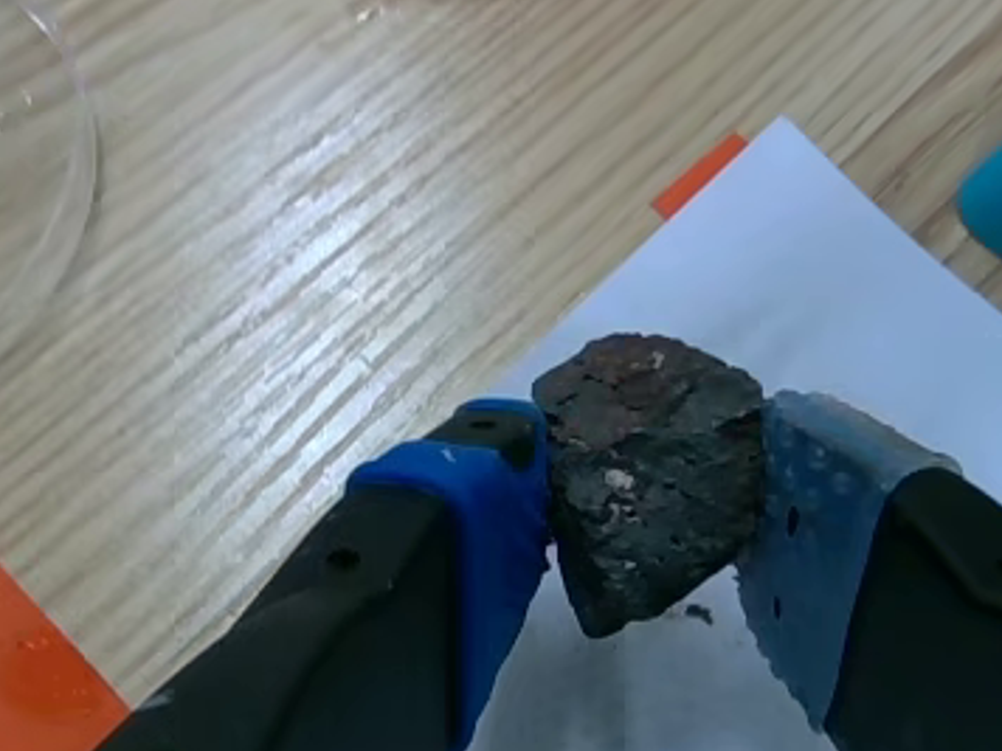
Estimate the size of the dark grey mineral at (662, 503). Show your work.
Physical size ~ 3.0 cm
Endpoints: (640, 335), (676, 600)
Size in the image = sqrt((676 - 640)**2 + (600 - 335)**2) = 267 px
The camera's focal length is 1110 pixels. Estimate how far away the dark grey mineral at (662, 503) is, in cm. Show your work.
Depth = focal length * physical size / size in the image = 1110 * 3.0 / 267 = 12.5 cm
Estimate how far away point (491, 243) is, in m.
0.15
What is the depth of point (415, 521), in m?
0.10
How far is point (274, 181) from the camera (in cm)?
15.7
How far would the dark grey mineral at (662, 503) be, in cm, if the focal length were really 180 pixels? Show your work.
Depth = focal length * physical size / size in the image = 180 * 3.0 / 267 = 2.0 cm
